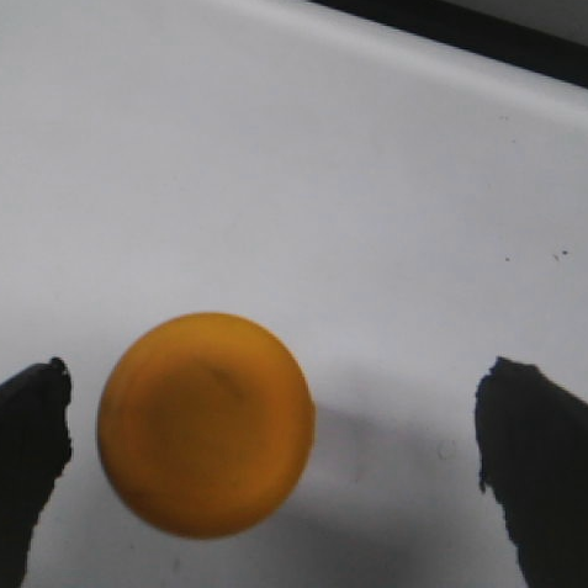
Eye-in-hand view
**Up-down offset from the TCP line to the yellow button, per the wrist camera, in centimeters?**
1.0 cm up

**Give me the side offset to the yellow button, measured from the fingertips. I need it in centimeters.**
1.3 cm to the left

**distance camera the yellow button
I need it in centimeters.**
10.7 cm

